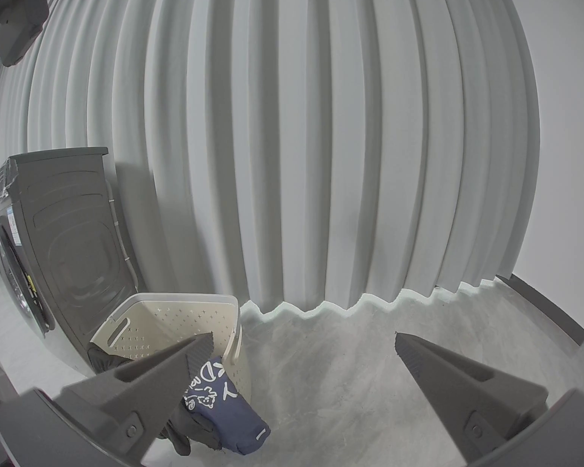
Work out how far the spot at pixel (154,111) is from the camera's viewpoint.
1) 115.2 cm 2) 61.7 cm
2) 61.7 cm

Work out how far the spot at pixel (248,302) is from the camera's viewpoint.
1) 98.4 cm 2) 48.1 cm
1) 98.4 cm

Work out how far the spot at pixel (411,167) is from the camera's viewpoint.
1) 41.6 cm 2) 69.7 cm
2) 69.7 cm

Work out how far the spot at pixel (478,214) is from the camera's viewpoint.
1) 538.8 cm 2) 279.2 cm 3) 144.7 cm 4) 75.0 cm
4) 75.0 cm

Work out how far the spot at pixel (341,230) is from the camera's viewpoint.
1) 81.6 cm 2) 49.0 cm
1) 81.6 cm

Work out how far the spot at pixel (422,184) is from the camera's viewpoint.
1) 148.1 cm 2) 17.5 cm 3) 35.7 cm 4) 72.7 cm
4) 72.7 cm

